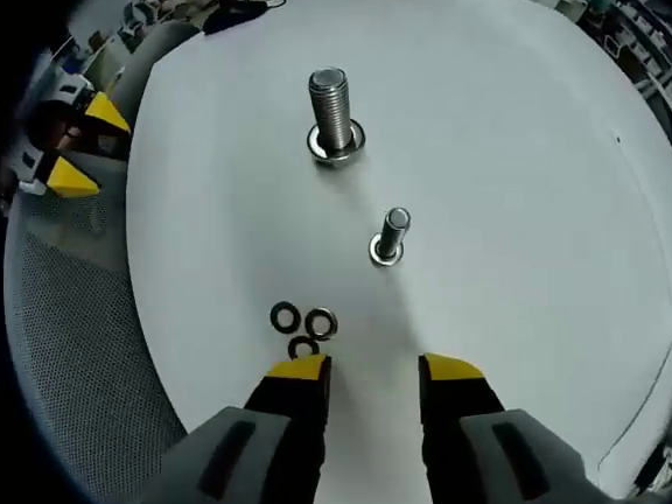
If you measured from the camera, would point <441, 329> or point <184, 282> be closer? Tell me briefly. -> Point <441, 329>.
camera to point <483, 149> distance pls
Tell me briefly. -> Approximately 15.1 centimeters.
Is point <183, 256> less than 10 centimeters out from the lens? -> no
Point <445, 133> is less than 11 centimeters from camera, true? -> no
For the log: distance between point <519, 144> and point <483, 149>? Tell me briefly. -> About 4.3 centimeters, straight-line.
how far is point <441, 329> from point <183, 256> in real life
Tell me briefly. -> The distance is about 18.5 centimeters.
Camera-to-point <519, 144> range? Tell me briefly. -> Around 14.9 centimeters.
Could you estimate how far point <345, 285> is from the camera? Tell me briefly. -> Maybe 14.4 centimeters.
